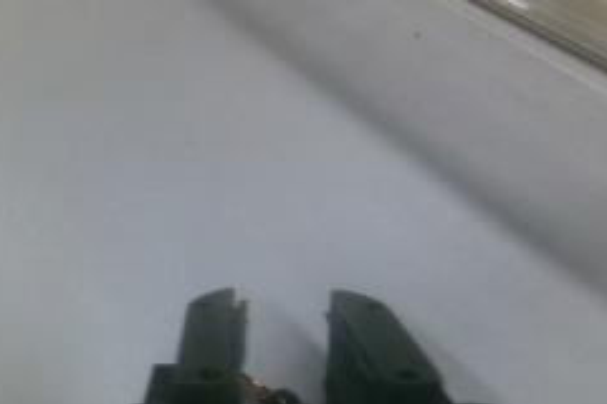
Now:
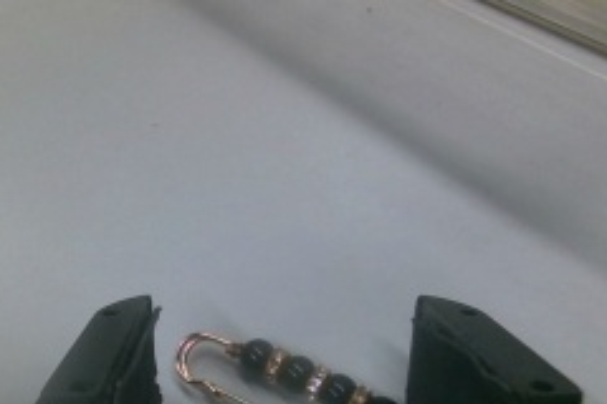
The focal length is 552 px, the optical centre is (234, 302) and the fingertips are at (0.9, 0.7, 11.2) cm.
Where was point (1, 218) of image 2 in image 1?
[16, 225]
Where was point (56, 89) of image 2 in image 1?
[79, 92]
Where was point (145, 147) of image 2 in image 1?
[166, 158]
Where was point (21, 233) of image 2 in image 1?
[36, 241]
